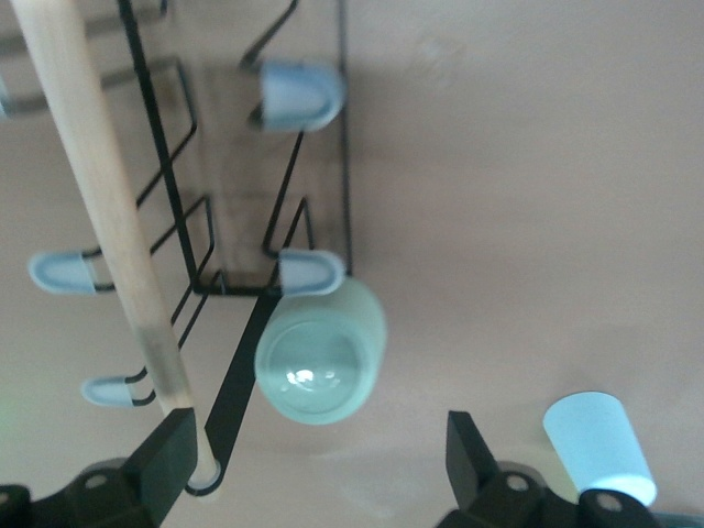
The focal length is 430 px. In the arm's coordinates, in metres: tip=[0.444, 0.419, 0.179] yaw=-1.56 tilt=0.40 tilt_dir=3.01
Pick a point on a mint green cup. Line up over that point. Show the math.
Mint green cup: at (321, 352)
Going straight down, the gripper lands at: (335, 350)
Error right in the picture ≈ -0.007 m
Error up in the picture ≈ -0.002 m
Picture right, in the arm's axes = (cos(yaw), sin(yaw)) = (cos(-1.56), sin(-1.56)) = (0.011, -1.000)
Picture up, in the arm's axes = (-sin(yaw), cos(yaw)) = (1.000, 0.011)
Move = error right × picture right + error up × picture up = -0.007 × (0.011, -1.000) + (-0.002) × (1.000, 0.011) = (-0.002, 0.007) m
New position = tip + move = (0.444, 0.419) + (-0.002, 0.007) = (0.442, 0.426) m
Distance to move = √((-0.002)² + 0.007²) = 0.007 m
Lined up before moving (within 0.02 m)? 0.007 < 0.02, so yes
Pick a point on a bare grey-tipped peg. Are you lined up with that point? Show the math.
Bare grey-tipped peg: at (311, 272)
Going straight down, the gripper lands at: (335, 350)
Error right in the picture ≈ -0.007 m
Error up in the picture ≈ 0.048 m
Picture right, in the arm's axes = (cos(yaw), sin(yaw)) = (cos(-1.56), sin(-1.56)) = (0.011, -1.000)
Picture up, in the arm's axes = (-sin(yaw), cos(yaw)) = (1.000, 0.011)
Move = error right × picture right + error up × picture up = -0.007 × (0.011, -1.000) + 0.048 × (1.000, 0.011) = (0.048, 0.008) m
New position = tip + move = (0.444, 0.419) + (0.048, 0.008) = (0.492, 0.427) m
Distance to move = √(0.048² + 0.008²) = 0.049 m
Lined up (within 0.02 m)? 0.049 ≥ 0.02, so no
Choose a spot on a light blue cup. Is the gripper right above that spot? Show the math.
Light blue cup: at (600, 449)
Going straight down, the gripper lands at: (335, 350)
Error right in the picture ≈ 0.216 m
Error up in the picture ≈ -0.188 m
Picture right, in the arm's axes = (cos(yaw), sin(yaw)) = (cos(-1.56), sin(-1.56)) = (0.011, -1.000)
Picture up, in the arm's axes = (-sin(yaw), cos(yaw)) = (1.000, 0.011)
Move = error right × picture right + error up × picture up = 0.216 × (0.011, -1.000) + (-0.188) × (1.000, 0.011) = (-0.186, -0.218) m
New position = tip + move = (0.444, 0.419) + (-0.186, -0.218) = (0.258, 0.201) m
Distance to move = √((-0.186)² + (-0.218)²) = 0.287 m
Lined up (within 0.02 m)? 0.287 ≥ 0.02, so no
